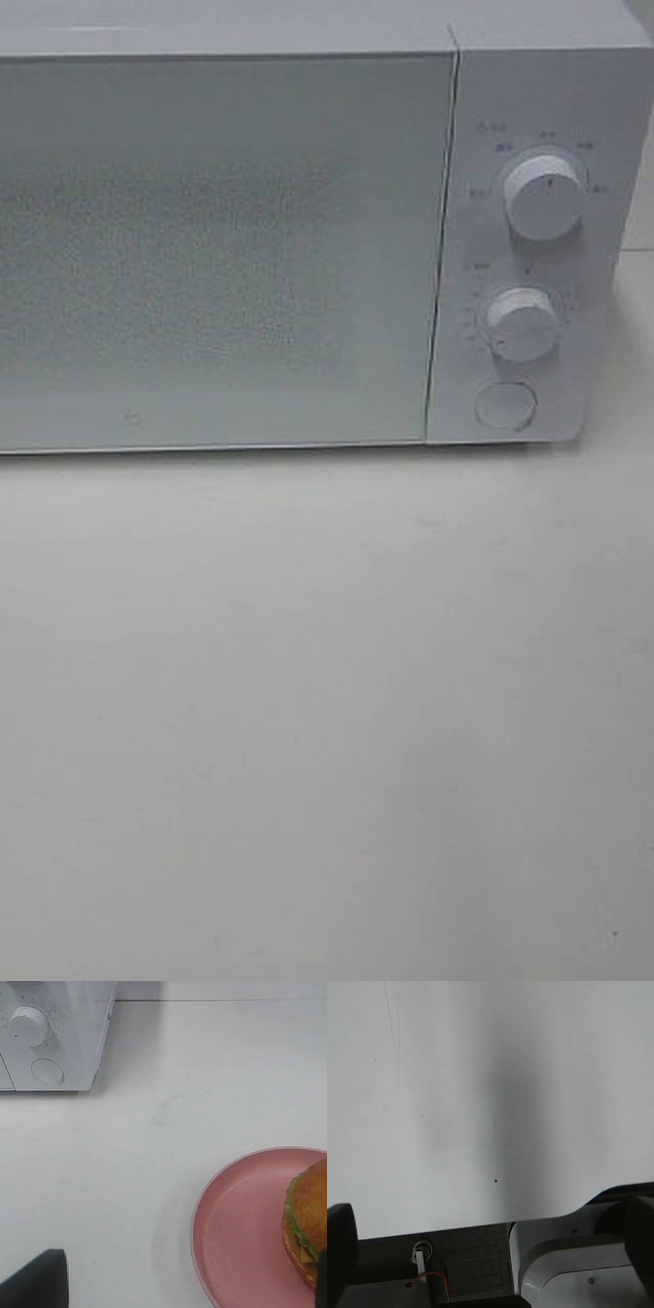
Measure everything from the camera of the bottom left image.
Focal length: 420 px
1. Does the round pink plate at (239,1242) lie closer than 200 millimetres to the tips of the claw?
No
